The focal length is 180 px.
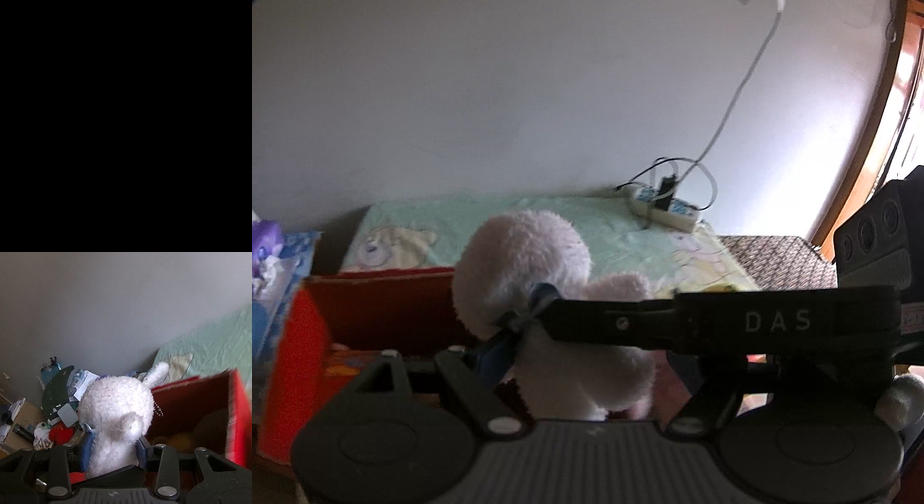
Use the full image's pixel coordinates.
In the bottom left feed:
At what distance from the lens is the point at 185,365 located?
18.57 inches

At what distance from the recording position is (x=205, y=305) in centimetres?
48.6

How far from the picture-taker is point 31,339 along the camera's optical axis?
904 mm

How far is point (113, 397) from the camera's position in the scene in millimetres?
130

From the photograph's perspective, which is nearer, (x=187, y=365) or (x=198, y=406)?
(x=198, y=406)

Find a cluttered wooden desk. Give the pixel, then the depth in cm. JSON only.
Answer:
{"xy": [26, 419], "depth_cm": 106.1}

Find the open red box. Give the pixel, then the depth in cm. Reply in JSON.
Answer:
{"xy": [236, 419], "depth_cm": 13.8}

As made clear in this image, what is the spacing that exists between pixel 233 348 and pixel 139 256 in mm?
355

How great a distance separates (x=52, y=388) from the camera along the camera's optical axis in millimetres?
735

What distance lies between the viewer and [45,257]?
523mm

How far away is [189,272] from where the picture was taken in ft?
1.418

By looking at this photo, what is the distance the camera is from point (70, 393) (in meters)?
0.693

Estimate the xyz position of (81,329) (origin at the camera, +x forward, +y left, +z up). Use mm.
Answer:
(740, 182, 205)

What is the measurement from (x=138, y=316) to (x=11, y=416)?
3.253 ft

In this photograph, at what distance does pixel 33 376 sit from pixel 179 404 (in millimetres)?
1223

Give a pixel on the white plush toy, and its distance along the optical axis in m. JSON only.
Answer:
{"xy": [117, 414], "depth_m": 0.122}

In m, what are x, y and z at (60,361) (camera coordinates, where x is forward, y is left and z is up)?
(0.961, 0.355, 0.092)

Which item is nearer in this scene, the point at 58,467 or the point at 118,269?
the point at 58,467

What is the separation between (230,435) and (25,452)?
0.148 meters

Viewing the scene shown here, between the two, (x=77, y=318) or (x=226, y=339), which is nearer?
(x=226, y=339)
